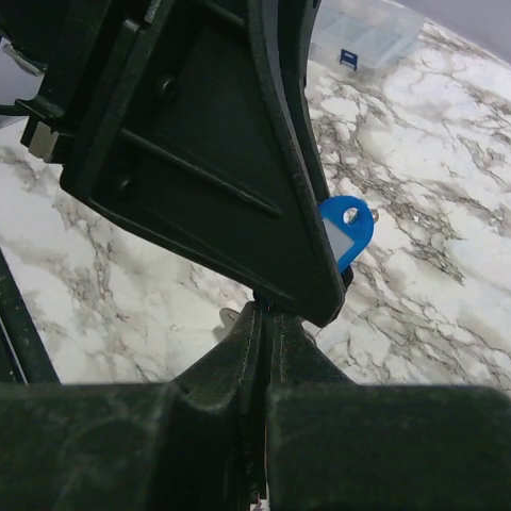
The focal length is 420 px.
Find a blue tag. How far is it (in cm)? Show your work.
Location: (349, 234)
Edges: (340, 196), (359, 253)
Span in pixels = sqrt((359 - 340)**2 + (253 - 196)**2) = 60 px
Real span ~ 2.2 cm
Distance from the camera = focal length * real span / span in pixels = 420 * 2.2 / 60 = 15.4 cm
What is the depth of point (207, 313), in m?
0.422
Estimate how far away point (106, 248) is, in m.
0.466
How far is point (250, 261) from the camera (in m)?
0.128
